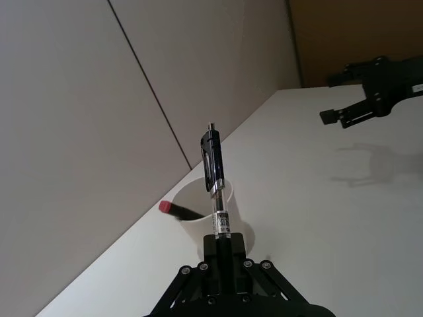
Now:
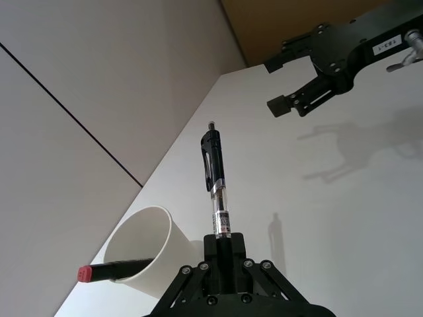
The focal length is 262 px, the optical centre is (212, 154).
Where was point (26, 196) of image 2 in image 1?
[107, 149]
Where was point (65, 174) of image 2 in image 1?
[137, 140]
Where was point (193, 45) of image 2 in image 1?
[259, 58]
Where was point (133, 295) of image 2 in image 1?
[175, 250]
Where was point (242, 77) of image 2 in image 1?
[297, 95]
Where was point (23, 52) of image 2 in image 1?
[133, 36]
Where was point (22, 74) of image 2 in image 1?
[128, 53]
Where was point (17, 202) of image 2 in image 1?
[100, 152]
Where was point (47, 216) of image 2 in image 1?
[116, 170]
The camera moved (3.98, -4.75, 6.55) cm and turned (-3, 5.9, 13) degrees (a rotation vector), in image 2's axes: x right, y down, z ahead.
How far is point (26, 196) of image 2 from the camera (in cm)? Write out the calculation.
Match in image 1: (107, 149)
Lens distortion: small
With the camera's turn undone = (107, 149) rotated by (3, -5.9, -13) degrees = (75, 163)
Shift in x = 75 - 26 = 49 px
Pixels from centre = 75 - 212 = -137 px
Depth = (focal length · move right - pixels from centre · move ahead) / shift = (262 · 3.98 - (-137) · 6.55) / 49 = (1042.76 - (-897.35)) / 49 = 1940.11 / 49 = 39.6 cm
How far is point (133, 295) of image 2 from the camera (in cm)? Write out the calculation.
Match in image 1: (175, 250)
Lens distortion: small
With the camera's turn undone = (175, 250) rotated by (3, -5.9, -13) degrees = (169, 245)
Shift in y = 245 - 295 = -50 px
Pixels from centre = 245 - 154 = 91 px
Depth = (focal length · move down - pixels from centre · move ahead) / shift = (262 · (-4.75) - 91 · 6.55) / (-50) = (-1244.5 - 596.05) / (-50) = -1840.55 / (-50) = 36.8 cm
